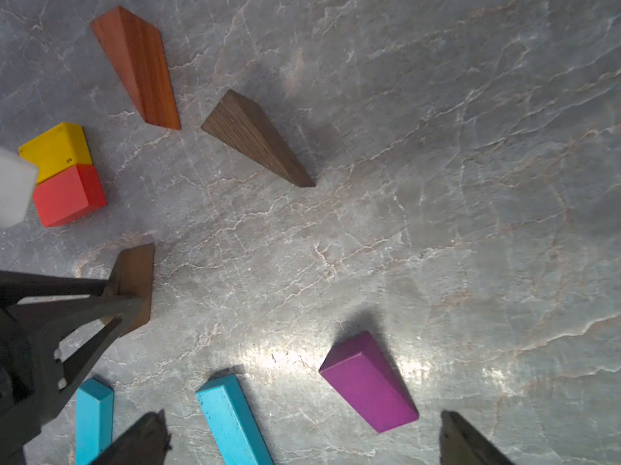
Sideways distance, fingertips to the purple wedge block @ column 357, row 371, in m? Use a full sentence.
The left-right offset of the purple wedge block @ column 357, row 371 with respect to the end effector is 0.033 m to the right.
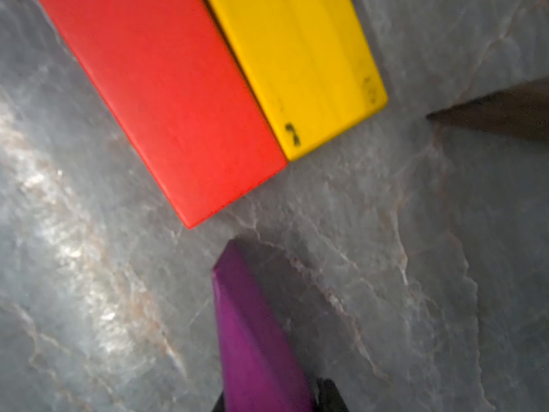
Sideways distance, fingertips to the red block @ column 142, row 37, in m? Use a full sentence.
The left-right offset of the red block @ column 142, row 37 with respect to the end effector is 0.029 m to the left.
